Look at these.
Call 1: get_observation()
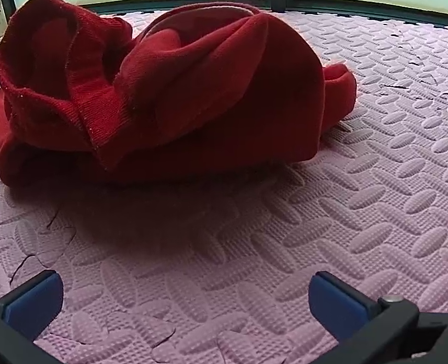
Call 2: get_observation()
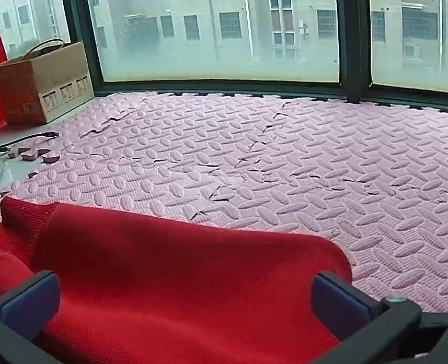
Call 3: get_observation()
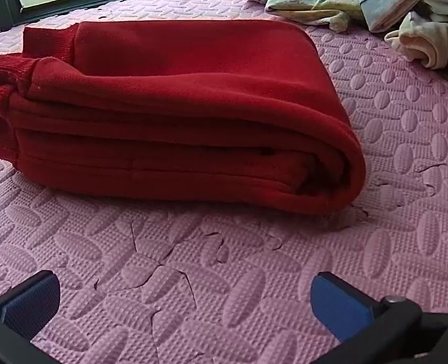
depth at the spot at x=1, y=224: 22 centimeters.
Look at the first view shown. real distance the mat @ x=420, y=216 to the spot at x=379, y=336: 18 centimeters.
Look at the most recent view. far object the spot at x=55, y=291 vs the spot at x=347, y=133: The spot at x=347, y=133.
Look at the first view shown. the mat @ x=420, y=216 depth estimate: 22 centimeters.
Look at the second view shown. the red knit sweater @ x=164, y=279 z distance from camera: 20 centimeters.
